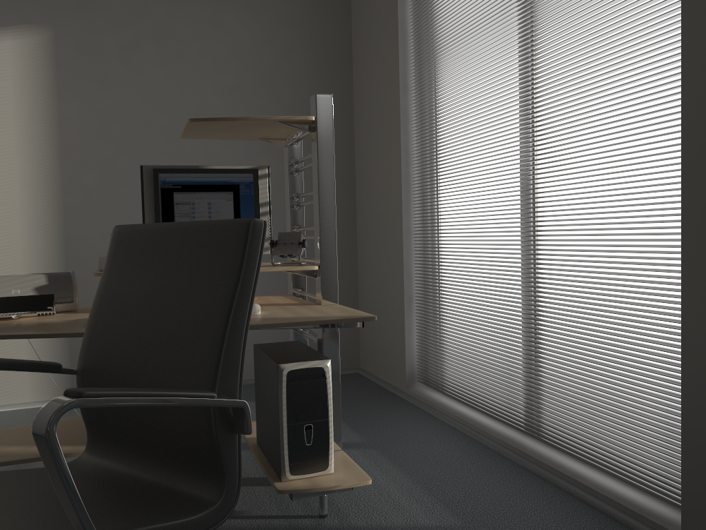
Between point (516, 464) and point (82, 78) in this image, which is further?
point (82, 78)

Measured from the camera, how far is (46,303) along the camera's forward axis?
2413mm

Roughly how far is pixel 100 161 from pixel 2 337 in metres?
2.25

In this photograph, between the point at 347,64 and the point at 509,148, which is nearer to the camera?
the point at 509,148

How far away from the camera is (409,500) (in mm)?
2309

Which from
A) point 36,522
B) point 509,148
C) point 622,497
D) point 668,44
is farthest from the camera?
point 509,148

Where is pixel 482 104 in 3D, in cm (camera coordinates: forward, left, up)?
(299, -64, 78)

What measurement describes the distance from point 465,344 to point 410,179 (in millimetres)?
1104

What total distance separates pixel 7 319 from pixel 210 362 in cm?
142

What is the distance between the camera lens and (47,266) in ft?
12.4

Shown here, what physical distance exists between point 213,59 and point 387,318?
207 centimetres

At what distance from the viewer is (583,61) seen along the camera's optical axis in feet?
7.65

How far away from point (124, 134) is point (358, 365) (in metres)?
2.26

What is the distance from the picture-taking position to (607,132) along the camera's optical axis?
2.36 metres

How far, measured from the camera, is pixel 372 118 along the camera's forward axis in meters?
4.10

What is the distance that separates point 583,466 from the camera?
247 centimetres

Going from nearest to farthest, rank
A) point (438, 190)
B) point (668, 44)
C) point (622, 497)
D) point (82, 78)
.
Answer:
point (668, 44) < point (622, 497) < point (438, 190) < point (82, 78)

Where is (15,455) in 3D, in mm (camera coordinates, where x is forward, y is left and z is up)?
(2105, 1162, -654)

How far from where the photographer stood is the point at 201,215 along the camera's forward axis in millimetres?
2510

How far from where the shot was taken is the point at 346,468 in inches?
90.0

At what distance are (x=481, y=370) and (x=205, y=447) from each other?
2.12 m

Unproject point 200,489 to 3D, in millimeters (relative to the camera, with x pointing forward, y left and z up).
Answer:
(1216, 304, -447)

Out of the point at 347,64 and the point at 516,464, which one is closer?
the point at 516,464
